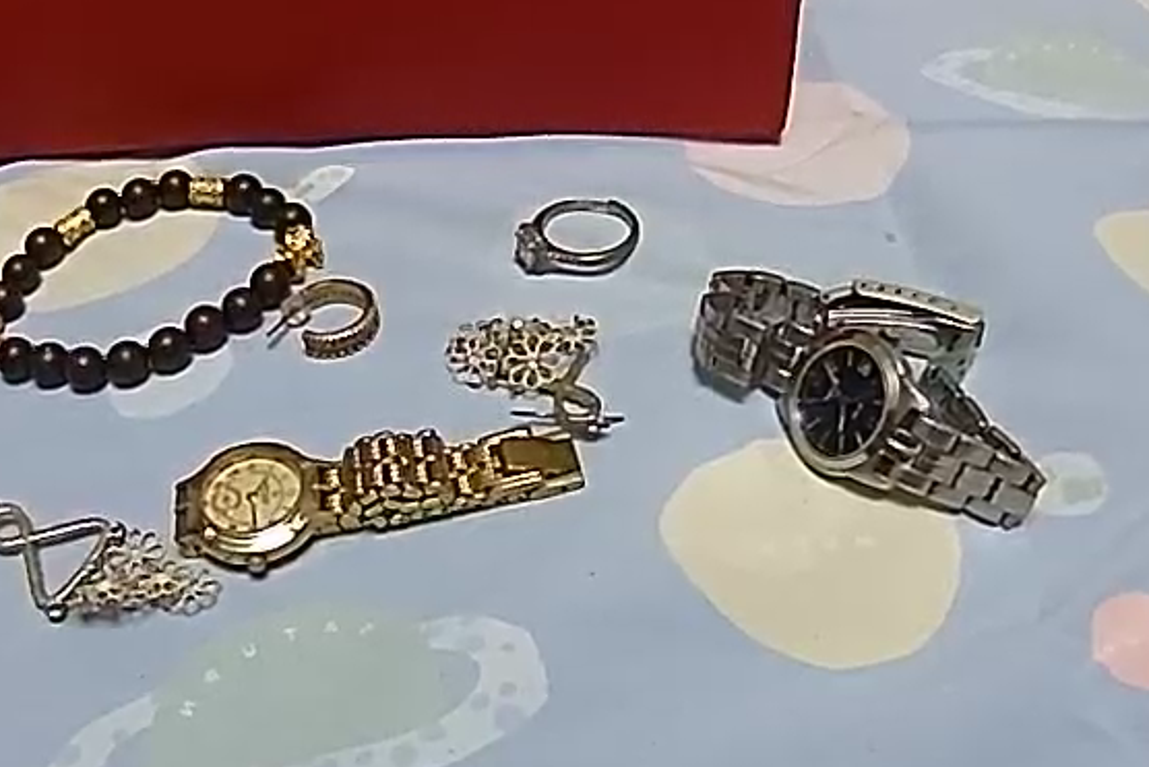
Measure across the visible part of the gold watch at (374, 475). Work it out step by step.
True size: about 6.4 cm
Edges: (175, 528), (552, 428)
Size in the image = sqrt((552 - 175)^2 + (528 - 428)^2) = 390 px
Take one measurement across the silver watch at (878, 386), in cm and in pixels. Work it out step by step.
True size: about 5.2 cm
Edges: (694, 335), (987, 416)
Size in the image = sqrt((987 - 694)^2 + (416 - 335)^2) = 304 px
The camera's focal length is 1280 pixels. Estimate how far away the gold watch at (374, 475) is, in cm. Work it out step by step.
Distance = focal length * true size / size in the image = 1280 * 6.4 / 390 = 21.0 cm
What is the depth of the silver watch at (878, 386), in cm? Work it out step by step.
Distance = focal length * true size / size in the image = 1280 * 5.2 / 304 = 21.9 cm
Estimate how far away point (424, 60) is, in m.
0.250
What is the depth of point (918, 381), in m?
0.198
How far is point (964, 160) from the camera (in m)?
0.258
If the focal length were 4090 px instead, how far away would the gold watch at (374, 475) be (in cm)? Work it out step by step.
Distance = focal length * true size / size in the image = 4090 * 6.4 / 390 = 67.1 cm
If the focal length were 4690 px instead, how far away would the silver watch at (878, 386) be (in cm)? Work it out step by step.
Distance = focal length * true size / size in the image = 4690 * 5.2 / 304 = 80.2 cm
